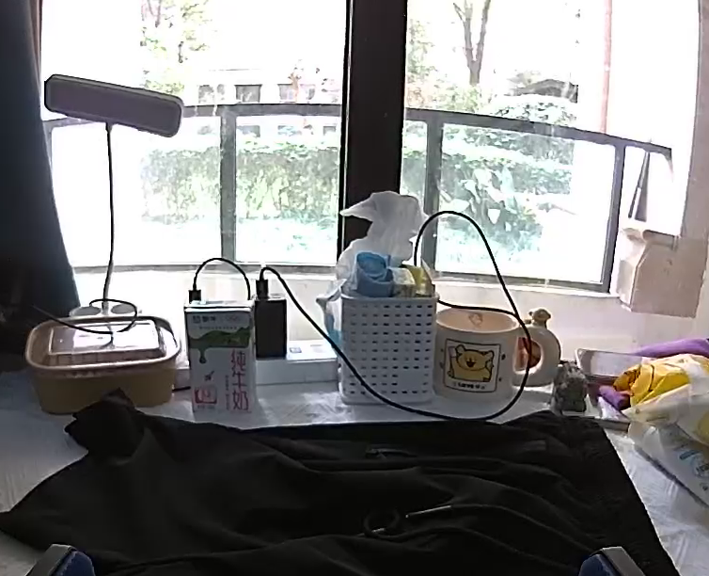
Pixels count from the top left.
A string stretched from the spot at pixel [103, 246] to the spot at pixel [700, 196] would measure two hundred thirty-five centimetres.
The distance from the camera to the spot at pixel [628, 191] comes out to two hundred sixteen centimetres.
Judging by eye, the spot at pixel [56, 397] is fifty-one centimetres from the camera.
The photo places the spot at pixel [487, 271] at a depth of two hundred twenty-five centimetres.
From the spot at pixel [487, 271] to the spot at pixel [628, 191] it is sixty-nine centimetres.
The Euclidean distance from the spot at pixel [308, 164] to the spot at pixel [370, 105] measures one hundred forty-eight centimetres.
